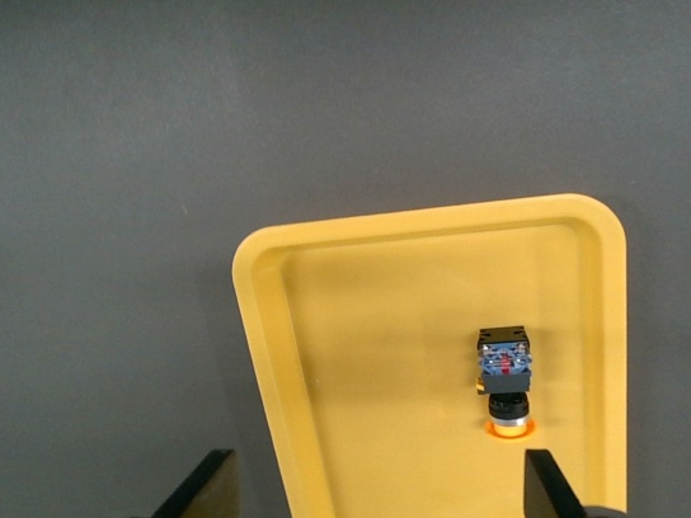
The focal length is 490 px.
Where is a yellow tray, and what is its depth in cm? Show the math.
Position in the image: (365, 310)
Edge pixels: (268, 423), (625, 383)
Size in the image = √((625 - 268)² + (423 - 383)²) = 359 px
True size ≈ 26.6 cm
Depth = focal length × true size / size in the image = 490 × 26.6 / 359 = 36.3 cm
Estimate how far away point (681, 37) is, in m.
0.29
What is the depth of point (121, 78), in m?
0.35
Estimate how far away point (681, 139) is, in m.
0.31
